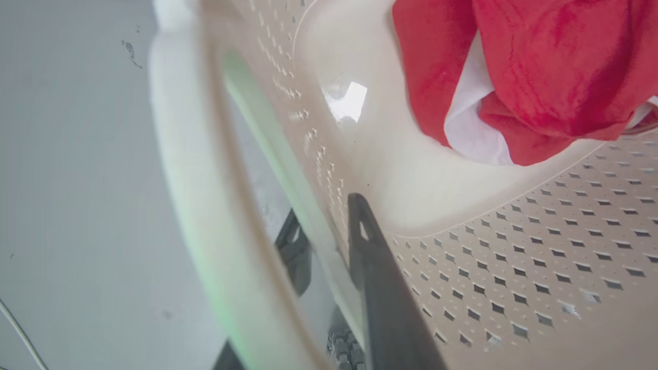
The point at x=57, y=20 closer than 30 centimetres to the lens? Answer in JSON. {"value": false}
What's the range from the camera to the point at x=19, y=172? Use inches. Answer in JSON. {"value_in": 16.8}
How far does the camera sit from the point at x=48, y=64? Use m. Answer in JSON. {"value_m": 0.398}
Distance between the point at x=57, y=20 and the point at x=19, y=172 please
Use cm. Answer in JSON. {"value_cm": 22.6}
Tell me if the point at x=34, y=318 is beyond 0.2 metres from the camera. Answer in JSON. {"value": true}
